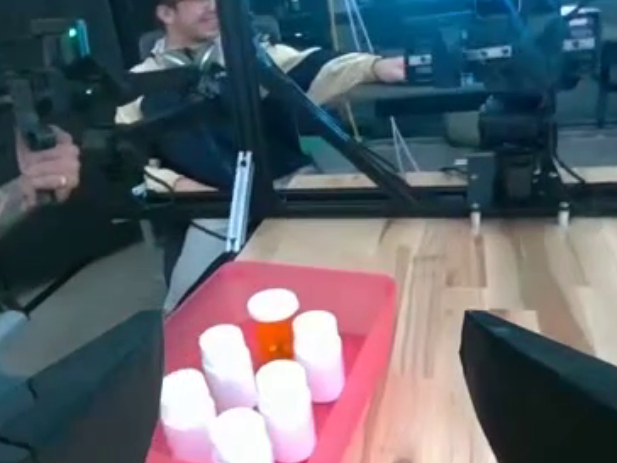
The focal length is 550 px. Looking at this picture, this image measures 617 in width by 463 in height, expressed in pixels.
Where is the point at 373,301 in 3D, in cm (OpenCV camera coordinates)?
(6.1, 6.6, 52.8)

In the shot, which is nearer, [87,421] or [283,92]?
[87,421]

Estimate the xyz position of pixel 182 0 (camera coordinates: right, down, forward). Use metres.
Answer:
(-0.284, -0.516, 1.213)

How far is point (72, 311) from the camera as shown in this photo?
2076 mm

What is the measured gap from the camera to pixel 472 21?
56.8 centimetres

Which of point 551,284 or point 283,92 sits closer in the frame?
point 551,284

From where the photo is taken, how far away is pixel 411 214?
79.2 cm

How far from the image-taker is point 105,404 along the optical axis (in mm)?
73

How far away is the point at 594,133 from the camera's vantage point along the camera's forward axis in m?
3.378

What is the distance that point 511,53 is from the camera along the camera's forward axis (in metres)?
0.552

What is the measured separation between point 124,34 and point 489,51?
2138 mm

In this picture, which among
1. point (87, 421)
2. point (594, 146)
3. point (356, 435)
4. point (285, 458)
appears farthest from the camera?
point (594, 146)

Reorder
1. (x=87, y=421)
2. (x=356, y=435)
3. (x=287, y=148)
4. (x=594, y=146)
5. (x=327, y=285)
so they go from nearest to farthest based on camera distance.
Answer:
1. (x=87, y=421)
2. (x=356, y=435)
3. (x=327, y=285)
4. (x=287, y=148)
5. (x=594, y=146)

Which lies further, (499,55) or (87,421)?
(499,55)

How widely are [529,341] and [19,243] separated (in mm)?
2462

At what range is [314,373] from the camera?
0.455 metres

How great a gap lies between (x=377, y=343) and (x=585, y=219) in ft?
1.346

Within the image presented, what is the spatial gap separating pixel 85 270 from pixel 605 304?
2.231 metres

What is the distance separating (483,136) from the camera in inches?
28.22

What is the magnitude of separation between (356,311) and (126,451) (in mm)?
462

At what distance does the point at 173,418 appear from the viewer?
389 millimetres

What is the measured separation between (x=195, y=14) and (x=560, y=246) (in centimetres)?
92.3

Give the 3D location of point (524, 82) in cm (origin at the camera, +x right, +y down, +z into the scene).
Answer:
(21.3, -14.8, 56.4)
